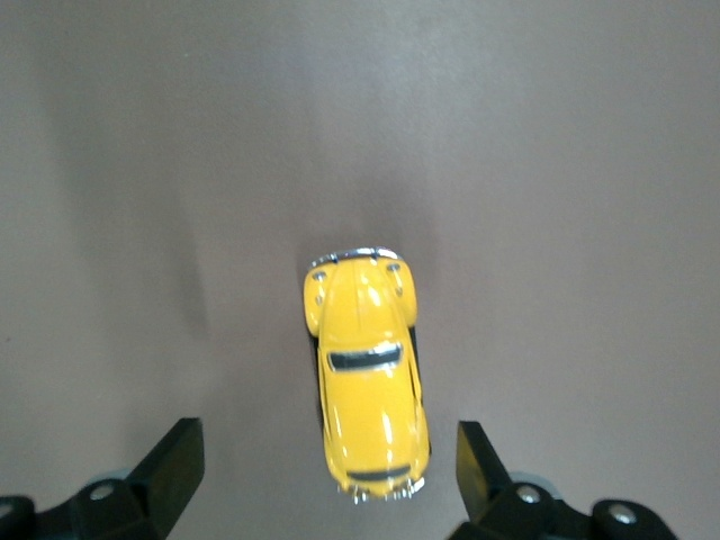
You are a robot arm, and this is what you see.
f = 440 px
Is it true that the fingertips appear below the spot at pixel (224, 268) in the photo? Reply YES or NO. YES
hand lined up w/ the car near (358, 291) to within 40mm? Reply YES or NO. NO
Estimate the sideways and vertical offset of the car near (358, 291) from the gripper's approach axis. 9mm to the right, then 50mm up
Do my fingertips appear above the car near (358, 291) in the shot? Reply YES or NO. NO
